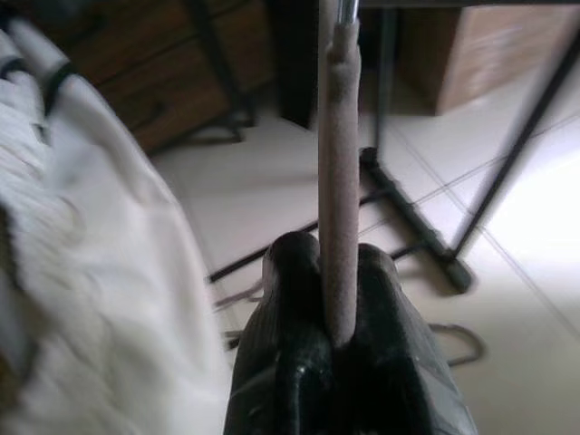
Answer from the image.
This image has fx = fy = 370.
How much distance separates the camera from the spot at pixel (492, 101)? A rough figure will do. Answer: 0.90 m
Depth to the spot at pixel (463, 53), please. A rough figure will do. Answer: 0.74 m
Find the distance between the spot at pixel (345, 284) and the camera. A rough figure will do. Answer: 0.06 m
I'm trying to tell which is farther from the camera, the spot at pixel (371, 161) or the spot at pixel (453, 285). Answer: the spot at pixel (371, 161)
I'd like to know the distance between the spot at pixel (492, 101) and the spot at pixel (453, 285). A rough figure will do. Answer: 0.50 m
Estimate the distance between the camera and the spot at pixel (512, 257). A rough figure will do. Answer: 0.74 m
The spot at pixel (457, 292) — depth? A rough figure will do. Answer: 0.72 m
